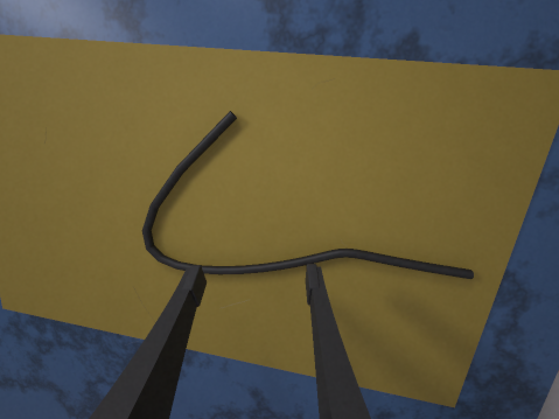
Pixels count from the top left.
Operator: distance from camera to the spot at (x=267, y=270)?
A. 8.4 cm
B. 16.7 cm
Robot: B
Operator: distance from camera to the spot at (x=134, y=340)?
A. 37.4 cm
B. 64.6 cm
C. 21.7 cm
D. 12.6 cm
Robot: C
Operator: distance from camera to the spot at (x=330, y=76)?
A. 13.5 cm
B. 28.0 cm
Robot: A
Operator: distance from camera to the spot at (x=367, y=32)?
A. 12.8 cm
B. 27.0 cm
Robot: A
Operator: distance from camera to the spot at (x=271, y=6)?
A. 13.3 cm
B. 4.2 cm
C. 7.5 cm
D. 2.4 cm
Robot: A
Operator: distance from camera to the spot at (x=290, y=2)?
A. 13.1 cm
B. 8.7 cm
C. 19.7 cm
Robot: A
